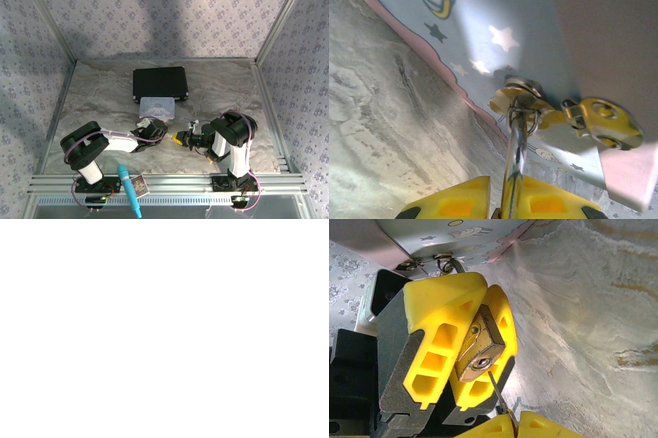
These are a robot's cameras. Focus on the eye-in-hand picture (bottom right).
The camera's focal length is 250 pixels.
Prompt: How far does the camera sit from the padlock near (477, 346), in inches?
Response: Approximately 4.2 in.

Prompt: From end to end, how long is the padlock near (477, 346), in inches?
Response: Approximately 1.2 in.

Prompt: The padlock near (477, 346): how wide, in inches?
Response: Approximately 0.7 in.

